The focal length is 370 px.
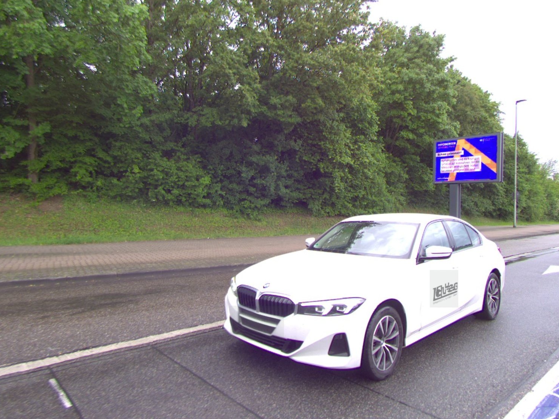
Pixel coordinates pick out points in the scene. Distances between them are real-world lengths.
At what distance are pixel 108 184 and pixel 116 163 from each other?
40.9 inches

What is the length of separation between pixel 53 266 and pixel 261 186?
12014mm

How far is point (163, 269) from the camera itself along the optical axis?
876 centimetres

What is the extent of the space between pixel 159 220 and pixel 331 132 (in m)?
9.86

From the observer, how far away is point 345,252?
169 inches

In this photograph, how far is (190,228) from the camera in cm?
1695

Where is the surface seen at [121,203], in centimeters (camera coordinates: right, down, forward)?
(-716, -25, 1658)

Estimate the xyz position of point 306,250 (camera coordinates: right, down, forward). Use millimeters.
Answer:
(322, 484, 4528)

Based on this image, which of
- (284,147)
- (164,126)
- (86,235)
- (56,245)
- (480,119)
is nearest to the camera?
(56,245)

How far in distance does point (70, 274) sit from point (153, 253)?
10.2 ft

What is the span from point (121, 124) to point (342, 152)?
11387mm

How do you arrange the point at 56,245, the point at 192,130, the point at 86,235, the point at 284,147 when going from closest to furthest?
the point at 56,245
the point at 86,235
the point at 284,147
the point at 192,130

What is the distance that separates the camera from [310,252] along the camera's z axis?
4.51m

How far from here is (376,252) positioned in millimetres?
5609

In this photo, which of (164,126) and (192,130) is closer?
(164,126)

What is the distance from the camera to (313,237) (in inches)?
209

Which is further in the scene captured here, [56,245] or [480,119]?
[480,119]

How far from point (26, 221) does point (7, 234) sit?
3.28 ft

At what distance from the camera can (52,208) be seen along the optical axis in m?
14.9

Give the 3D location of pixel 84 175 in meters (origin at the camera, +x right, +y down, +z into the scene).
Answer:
(-8.35, -1.39, 15.58)

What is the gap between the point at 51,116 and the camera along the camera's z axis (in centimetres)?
1440

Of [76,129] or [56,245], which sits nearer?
[56,245]

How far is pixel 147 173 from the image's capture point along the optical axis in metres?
16.8
